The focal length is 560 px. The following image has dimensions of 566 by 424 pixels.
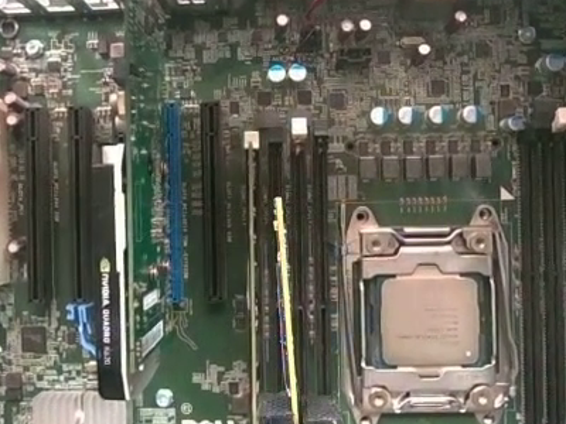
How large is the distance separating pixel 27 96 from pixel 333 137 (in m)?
0.145

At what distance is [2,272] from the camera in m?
0.249

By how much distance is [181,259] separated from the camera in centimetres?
25.7

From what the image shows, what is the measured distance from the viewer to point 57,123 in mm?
258

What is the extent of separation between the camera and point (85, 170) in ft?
0.829

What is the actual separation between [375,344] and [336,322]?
0.066 feet

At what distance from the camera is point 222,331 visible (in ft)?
0.852

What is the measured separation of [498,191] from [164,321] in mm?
160

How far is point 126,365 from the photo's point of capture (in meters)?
0.190

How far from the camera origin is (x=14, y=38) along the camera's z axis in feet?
0.846

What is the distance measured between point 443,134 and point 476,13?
0.192ft

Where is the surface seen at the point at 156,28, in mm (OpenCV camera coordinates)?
(-52, -75, 226)

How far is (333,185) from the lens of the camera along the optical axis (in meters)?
0.259

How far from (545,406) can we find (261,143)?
0.577 ft

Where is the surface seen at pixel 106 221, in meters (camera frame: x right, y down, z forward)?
(-0.060, 0.003, 0.190)

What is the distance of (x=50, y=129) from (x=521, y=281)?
22.9 cm

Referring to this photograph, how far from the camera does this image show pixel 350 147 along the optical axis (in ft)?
0.849

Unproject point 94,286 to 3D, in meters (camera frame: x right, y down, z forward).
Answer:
(-0.065, 0.026, 0.190)
